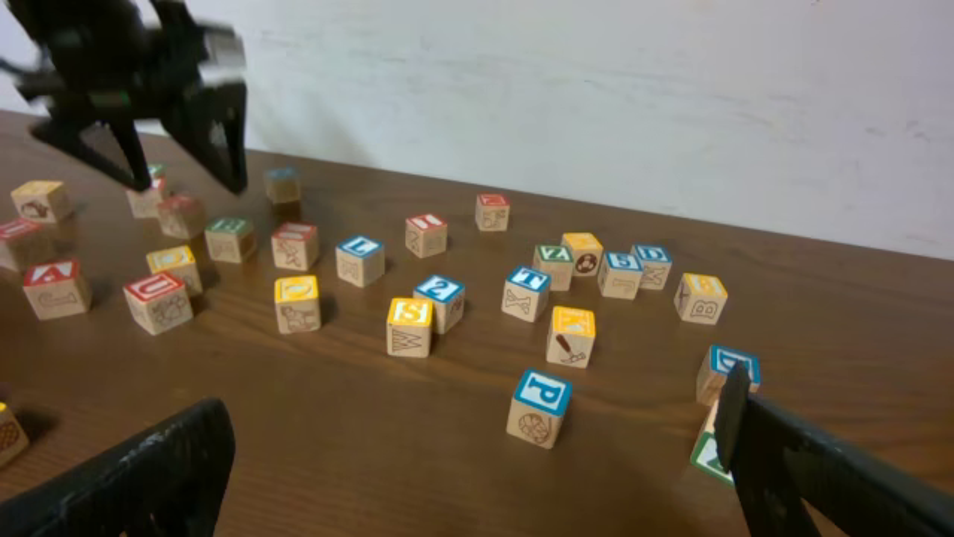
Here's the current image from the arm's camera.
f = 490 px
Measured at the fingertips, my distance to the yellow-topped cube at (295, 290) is 29.0 cm.
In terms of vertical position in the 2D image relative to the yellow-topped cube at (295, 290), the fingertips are further down.
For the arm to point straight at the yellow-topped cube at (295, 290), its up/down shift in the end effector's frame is 9.1 cm down.
